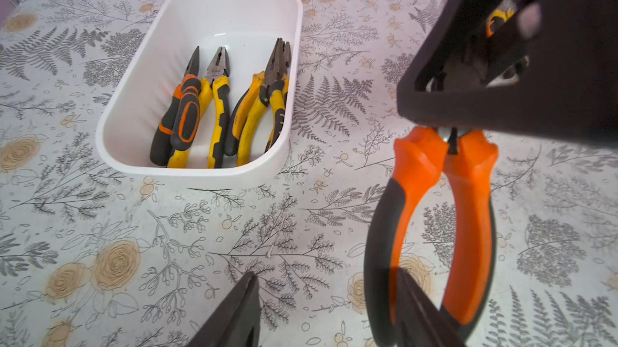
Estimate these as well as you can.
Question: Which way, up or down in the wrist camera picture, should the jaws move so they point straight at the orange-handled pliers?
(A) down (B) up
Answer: (B)

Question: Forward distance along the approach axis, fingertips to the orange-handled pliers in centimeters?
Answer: 1.1 cm

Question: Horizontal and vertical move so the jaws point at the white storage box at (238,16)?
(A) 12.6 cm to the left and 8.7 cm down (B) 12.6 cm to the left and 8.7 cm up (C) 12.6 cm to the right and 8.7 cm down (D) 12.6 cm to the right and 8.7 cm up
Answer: (B)

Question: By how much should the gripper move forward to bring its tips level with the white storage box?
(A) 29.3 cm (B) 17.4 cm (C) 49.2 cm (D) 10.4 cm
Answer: (A)

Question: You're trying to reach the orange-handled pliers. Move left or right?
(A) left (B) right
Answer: (B)

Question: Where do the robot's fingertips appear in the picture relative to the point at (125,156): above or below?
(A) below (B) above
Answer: (A)

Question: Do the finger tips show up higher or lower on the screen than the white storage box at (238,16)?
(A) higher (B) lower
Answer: (B)

